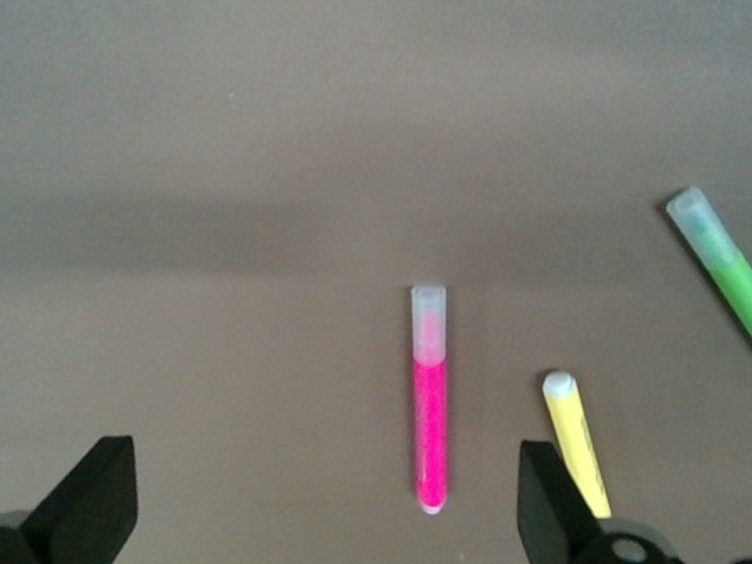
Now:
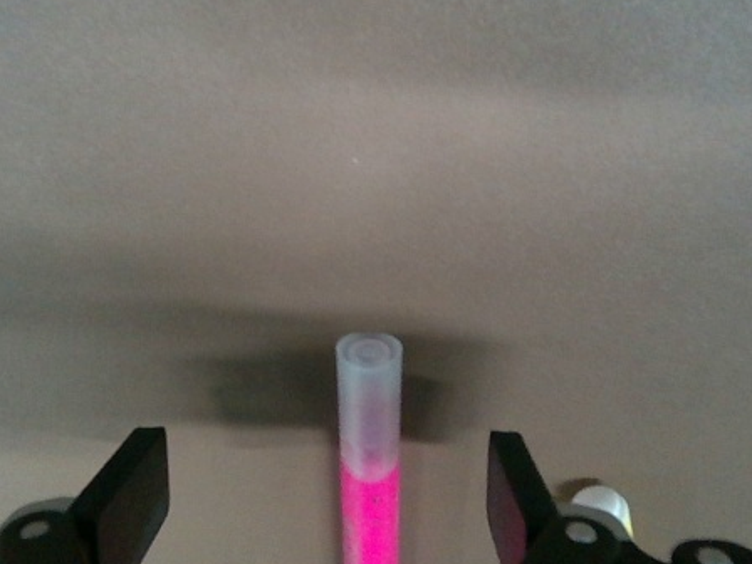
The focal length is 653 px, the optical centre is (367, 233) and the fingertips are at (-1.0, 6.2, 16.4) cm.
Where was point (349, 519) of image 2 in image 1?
[418, 391]
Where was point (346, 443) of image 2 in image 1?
[416, 344]
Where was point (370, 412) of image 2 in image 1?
[430, 325]
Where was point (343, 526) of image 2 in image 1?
[413, 396]
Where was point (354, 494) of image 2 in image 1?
[421, 375]
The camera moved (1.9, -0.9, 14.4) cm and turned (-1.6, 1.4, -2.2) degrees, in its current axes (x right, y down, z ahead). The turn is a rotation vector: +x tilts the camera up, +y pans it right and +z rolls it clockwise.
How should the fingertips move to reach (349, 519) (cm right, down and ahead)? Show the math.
Same point in image 1: (418, 391)
Lens distortion: small
With the camera's turn undone = (418, 391) rotated by (1.6, -1.4, 2.2) degrees = (396, 373)
Disparity in y = 373 - 519 = -146 px
Pixels from centre = 373 - 233 = 140 px
Depth = (focal length * move down - pixels from centre * move ahead) / disparity = (653 * (-0.9) - 140 * 14.4) / (-146) = (-587.7 - 2016) / (-146) = -2603.7 / (-146) = 17.8 cm
Right of the camera = (x - centre x) * depth / focal length = (349 - 367) * 17.8 / 653 = -0.5 cm
Down from the camera = (y - centre y) * depth / focal length = (519 - 233) * 17.8 / 653 = 7.8 cm
Offset = (right, down, depth) - fingertips = (-0.5, 7.8, 17.8) - (-1.0, 6.2, 16.4) = (0.5, 1.6, 1.4) cm
Between the fingers? maybe
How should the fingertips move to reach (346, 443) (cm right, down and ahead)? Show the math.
Same point in image 1: (416, 344)
Lens distortion: small
With the camera's turn undone = (416, 344) rotated by (1.6, -1.4, 2.2) degrees = (396, 327)
Disparity in y = 327 - 443 = -116 px
Pixels from centre = 327 - 233 = 94 px
Depth = (focal length * move down - pixels from centre * move ahead) / disparity = (653 * (-0.9) - 94 * 14.4) / (-116) = (-587.7 - 1353.6) / (-116) = -1941.3 / (-116) = 16.7 cm
Right of the camera = (x - centre x) * depth / focal length = (346 - 367) * 16.7 / 653 = -0.5 cm
Down from the camera = (y - centre y) * depth / focal length = (443 - 233) * 16.7 / 653 = 5.4 cm
Offset = (right, down, depth) - fingertips = (-0.5, 5.4, 16.7) - (-1.0, 6.2, 16.4) = (0.5, -0.8, 0.3) cm
Between the fingers? yes
